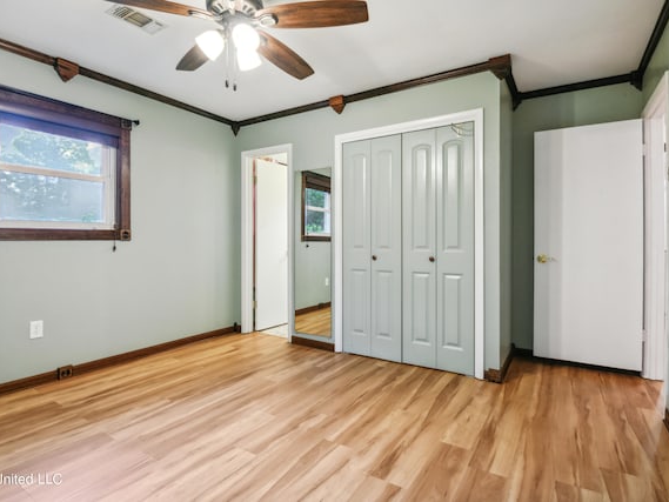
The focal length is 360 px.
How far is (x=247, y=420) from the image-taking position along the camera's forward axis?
2227 mm

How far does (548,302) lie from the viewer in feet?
10.7

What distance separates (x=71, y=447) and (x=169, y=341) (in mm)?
1767

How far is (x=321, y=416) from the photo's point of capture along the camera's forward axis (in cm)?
227

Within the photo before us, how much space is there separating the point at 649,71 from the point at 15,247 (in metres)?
4.89

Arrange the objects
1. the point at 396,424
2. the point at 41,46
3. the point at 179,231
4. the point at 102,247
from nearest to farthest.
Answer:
the point at 396,424
the point at 41,46
the point at 102,247
the point at 179,231

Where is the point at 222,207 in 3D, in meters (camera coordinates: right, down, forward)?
(-1.30, -0.51, 4.24)

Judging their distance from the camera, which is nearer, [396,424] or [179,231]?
[396,424]

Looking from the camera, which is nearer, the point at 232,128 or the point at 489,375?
the point at 489,375

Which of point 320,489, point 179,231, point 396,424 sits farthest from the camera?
point 179,231

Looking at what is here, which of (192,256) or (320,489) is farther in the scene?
(192,256)

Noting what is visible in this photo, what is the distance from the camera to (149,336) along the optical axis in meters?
3.50

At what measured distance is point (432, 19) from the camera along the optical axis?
90.0 inches

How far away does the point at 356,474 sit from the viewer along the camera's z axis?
171 cm

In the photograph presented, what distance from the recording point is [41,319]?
2777 mm

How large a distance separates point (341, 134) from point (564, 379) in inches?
113

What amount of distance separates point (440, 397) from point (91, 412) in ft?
7.58

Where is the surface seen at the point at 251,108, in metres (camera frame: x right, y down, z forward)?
(-0.89, -1.52, 3.87)

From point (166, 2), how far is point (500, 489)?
2.71 m

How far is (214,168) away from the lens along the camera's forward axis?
4.13m

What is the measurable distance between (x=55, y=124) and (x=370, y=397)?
3.19m

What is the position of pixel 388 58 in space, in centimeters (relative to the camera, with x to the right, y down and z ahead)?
(41, -147, 277)

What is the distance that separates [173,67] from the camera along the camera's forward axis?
2967 millimetres
